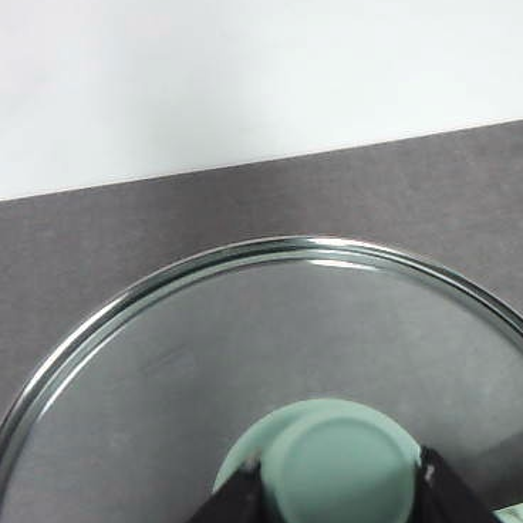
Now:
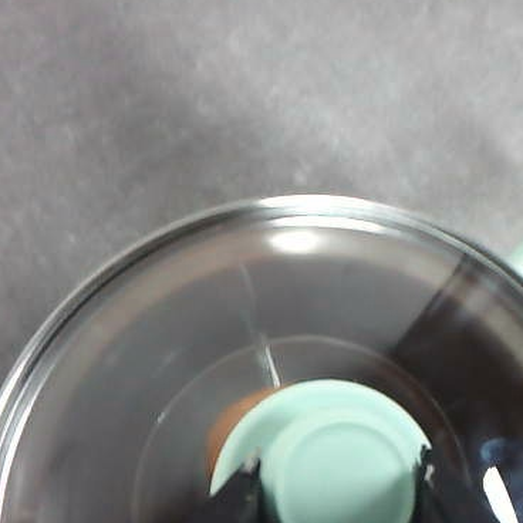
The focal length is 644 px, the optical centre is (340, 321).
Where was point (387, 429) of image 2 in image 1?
moved
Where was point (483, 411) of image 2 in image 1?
out of view
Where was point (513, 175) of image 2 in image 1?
out of view
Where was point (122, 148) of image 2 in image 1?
out of view
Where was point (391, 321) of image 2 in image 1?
out of view
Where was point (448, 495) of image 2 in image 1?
on the gripper
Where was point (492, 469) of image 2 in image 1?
out of view
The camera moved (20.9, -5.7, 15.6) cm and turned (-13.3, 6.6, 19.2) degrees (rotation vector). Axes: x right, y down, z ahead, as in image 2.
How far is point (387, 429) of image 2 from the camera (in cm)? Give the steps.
Same point in image 1: it moved, so can't triangulate
Depth by eye ≈ 11.5 cm
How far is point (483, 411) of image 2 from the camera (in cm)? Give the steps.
Same point in image 1: out of view, so can't triangulate
Depth by eye ≈ 17.4 cm
